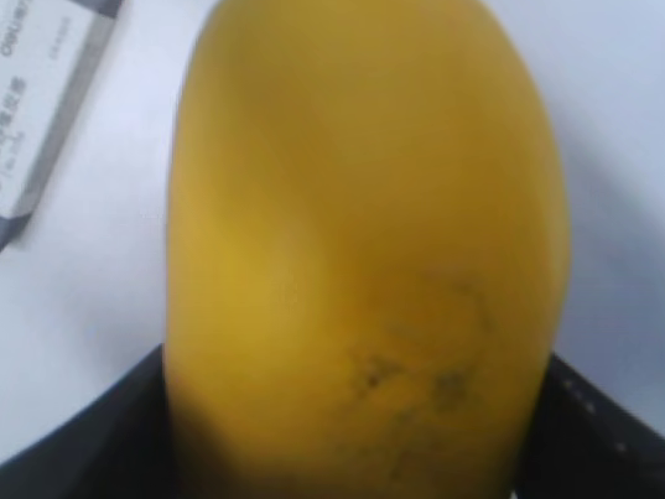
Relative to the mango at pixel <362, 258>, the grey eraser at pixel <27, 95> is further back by 0.040 m.
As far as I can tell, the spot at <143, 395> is 0.096 m from the camera.
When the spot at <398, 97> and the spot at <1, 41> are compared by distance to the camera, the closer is the spot at <398, 97>.
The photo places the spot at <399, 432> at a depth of 0.084 m.
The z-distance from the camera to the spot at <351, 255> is 0.078 m.
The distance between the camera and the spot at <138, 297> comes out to 0.137 m.
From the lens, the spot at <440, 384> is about 0.084 m away.
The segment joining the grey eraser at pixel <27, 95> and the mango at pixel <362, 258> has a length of 0.081 m.
